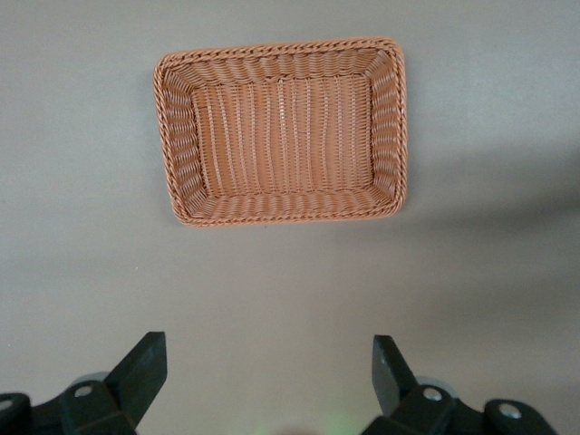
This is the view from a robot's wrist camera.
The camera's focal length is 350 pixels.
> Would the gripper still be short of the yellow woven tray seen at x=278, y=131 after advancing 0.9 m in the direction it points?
No.
